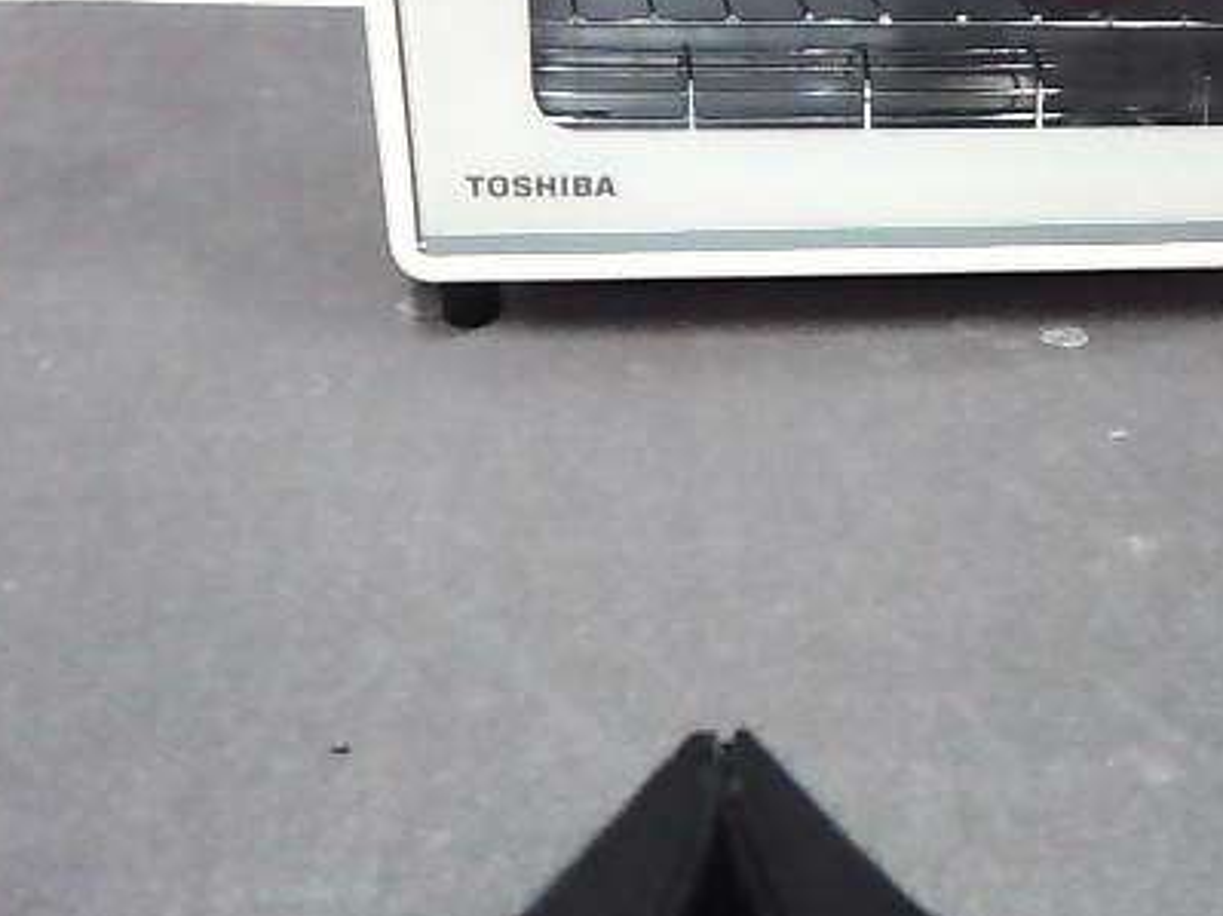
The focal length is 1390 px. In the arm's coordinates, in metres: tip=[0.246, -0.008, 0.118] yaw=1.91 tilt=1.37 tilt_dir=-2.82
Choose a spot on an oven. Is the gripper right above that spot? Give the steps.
Oven: at (942, 10)
Going straight down, the gripper lands: below the picture
Gap right in the picture ~ 0.060 m
Gap up in the picture ~ 0.303 m
Picture right, in the arm's axes = (cos(yaw), sin(yaw)) = (cos(1.91), sin(1.91)) = (-0.333, 0.943)
Picture up, in the arm's axes = (-sin(yaw), cos(yaw)) = (-0.943, -0.333)
Move = gap right * picture right + gap up * picture up = 0.060 * (-0.333, 0.943) + 0.303 * (-0.943, -0.333) = (-0.306, -0.044) m
New position = tip + move = (0.246, -0.008) + (-0.306, -0.044) = (-0.060, -0.052) m
Length of the move = sqrt((-0.306)**2 + (-0.044)**2) = 0.309 m
Lined up (within 0.02 m)? 0.309 >= 0.02, so no
